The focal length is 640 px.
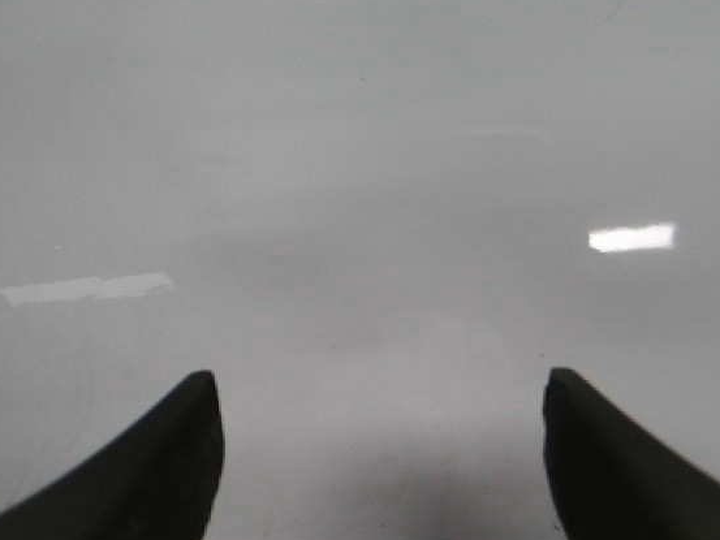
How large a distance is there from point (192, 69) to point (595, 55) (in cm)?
13.8

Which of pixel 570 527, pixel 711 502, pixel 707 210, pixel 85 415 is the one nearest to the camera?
pixel 711 502

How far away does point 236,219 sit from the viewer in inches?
9.19

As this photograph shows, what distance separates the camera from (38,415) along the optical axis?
0.263m

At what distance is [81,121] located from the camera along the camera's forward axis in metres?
0.238

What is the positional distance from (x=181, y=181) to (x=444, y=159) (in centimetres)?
9.6

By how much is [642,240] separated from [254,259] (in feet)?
0.443

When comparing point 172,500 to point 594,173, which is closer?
point 172,500

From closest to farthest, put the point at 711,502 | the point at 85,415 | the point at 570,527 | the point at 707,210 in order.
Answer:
the point at 711,502
the point at 570,527
the point at 707,210
the point at 85,415

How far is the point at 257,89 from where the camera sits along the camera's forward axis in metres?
0.224

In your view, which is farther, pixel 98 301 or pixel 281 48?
pixel 98 301

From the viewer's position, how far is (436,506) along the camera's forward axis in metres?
0.240

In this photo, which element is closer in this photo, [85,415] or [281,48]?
[281,48]

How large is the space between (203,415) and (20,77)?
7.66 inches

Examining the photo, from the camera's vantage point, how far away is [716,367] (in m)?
0.212

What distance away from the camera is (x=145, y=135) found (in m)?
0.234

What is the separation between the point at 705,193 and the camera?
0.666 feet

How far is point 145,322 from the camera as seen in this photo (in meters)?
0.247

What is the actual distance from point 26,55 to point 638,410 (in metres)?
0.253

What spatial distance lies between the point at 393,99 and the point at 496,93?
35 mm

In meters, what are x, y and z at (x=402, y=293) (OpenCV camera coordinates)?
(0.015, 0.008, 0.227)

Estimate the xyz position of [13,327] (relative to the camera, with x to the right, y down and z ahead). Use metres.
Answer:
(-0.136, 0.022, 0.259)

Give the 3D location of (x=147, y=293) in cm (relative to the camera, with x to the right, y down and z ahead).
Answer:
(-8.0, 0.9, 24.5)
